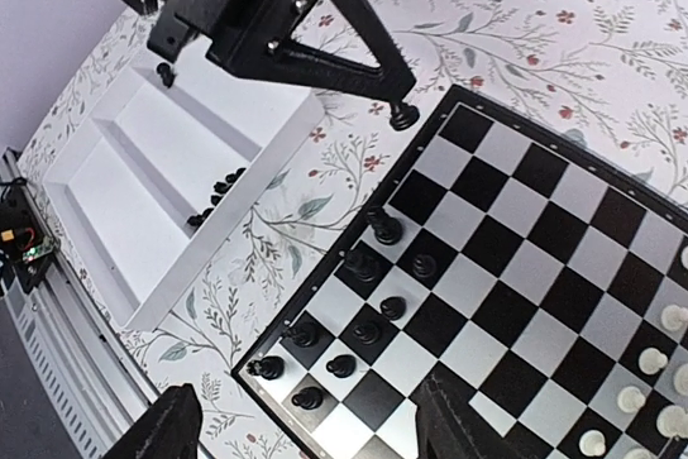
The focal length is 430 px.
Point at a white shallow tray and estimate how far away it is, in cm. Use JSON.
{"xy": [139, 168], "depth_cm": 45.0}
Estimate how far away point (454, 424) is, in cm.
7.2
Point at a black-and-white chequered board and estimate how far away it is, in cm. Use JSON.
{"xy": [555, 249], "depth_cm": 23.9}
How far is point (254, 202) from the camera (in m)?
0.37
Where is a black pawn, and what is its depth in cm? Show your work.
Pixel: (387, 228)
Edges: (367, 210), (399, 241)
Span in the image = sqrt((399 - 367)^2 + (241 - 210)^2) = 45 px
Actual span: about 3.0 cm
Depth = focal length * actual span / span in the image = 430 * 3.0 / 45 = 28.7 cm
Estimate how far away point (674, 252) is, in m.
0.20
